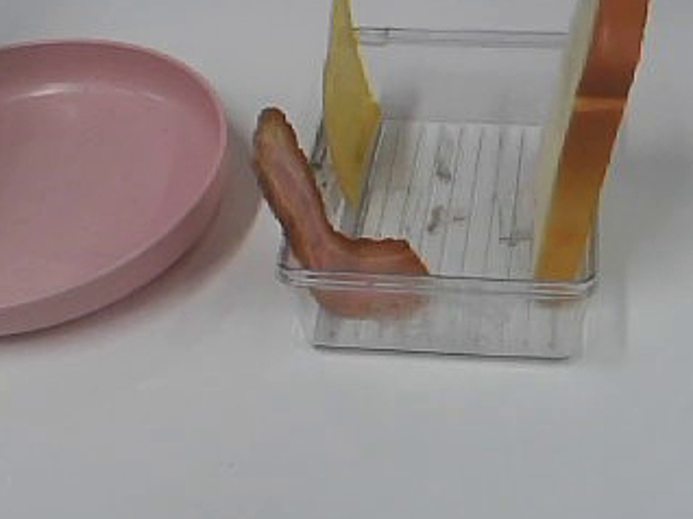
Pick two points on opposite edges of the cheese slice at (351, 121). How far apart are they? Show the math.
True span: about 9.2 cm
Edge pixels: (351, 16), (351, 203)
Span in the image = 203 - 16 = 187 px
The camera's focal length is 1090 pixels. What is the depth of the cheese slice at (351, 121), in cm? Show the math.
Distance = focal length * true span / span in the image = 1090 * 9.2 / 187 = 53.6 cm
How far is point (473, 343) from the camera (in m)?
0.48
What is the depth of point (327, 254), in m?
0.46
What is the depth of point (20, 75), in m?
0.60
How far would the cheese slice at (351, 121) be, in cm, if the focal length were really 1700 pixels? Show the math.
Distance = focal length * true span / span in the image = 1700 * 9.2 / 187 = 83.6 cm
